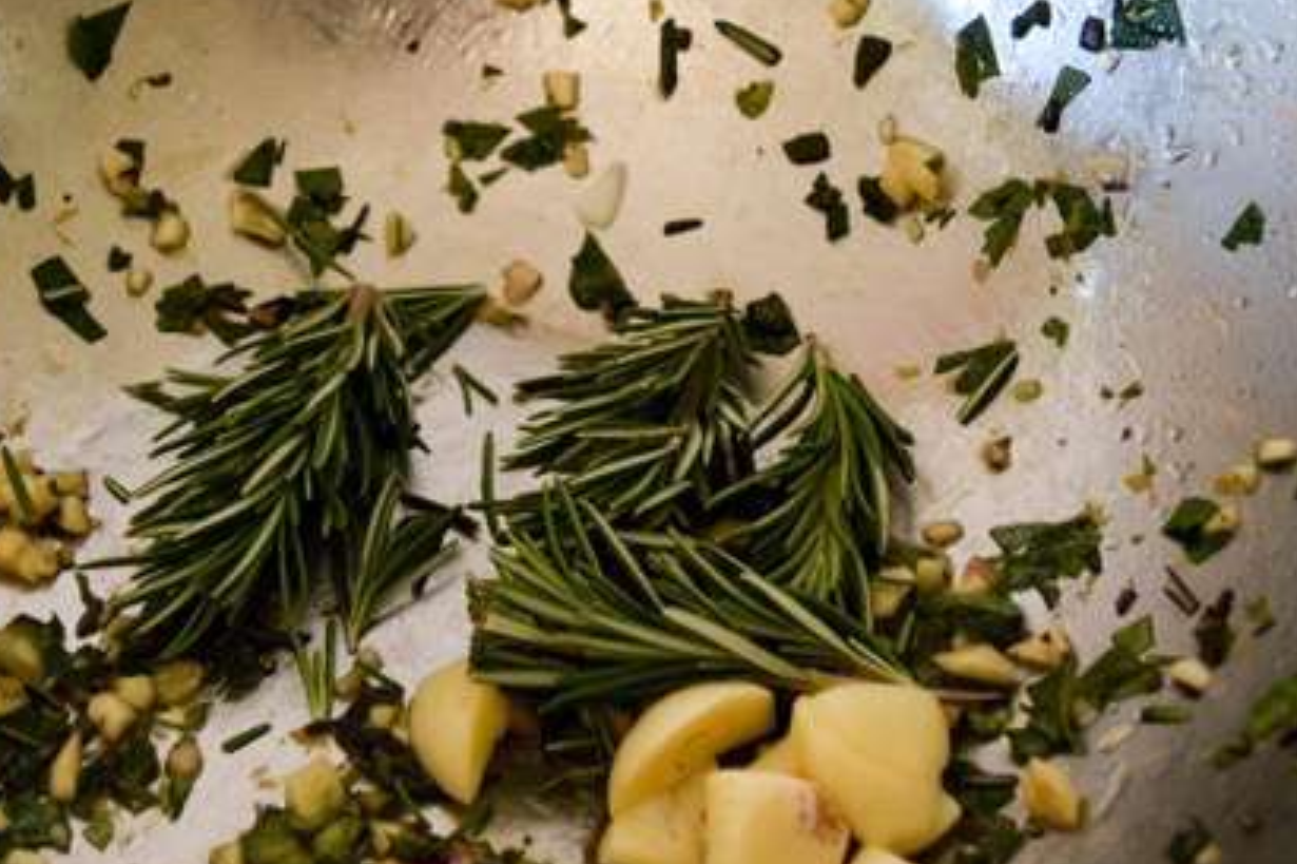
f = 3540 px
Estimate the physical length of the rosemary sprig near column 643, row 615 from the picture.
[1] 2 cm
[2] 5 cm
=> [2] 5 cm
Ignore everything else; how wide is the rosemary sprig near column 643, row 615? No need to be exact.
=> 2 cm
